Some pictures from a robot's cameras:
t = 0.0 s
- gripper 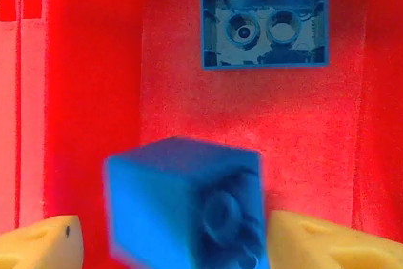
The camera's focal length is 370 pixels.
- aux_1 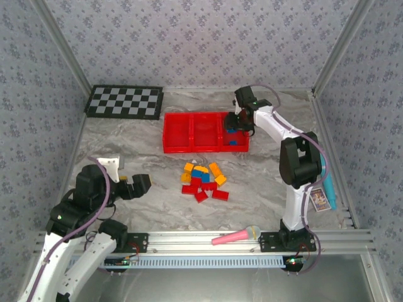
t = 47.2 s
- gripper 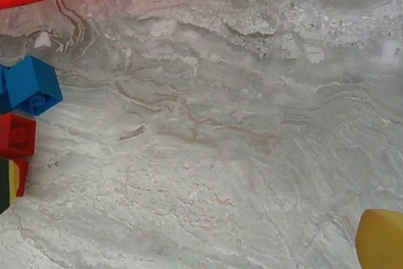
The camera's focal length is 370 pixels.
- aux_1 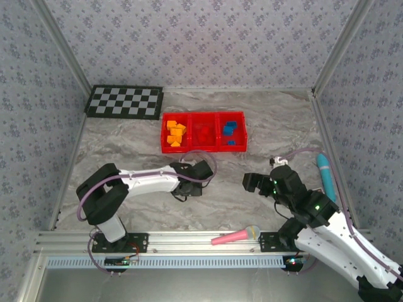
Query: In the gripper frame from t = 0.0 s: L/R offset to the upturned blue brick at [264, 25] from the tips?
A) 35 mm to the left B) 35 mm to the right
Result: B)
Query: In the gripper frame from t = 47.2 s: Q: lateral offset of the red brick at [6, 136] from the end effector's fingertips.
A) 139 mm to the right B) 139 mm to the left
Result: B)
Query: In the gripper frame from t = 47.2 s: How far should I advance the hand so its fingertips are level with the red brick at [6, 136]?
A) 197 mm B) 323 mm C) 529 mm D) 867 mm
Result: A)
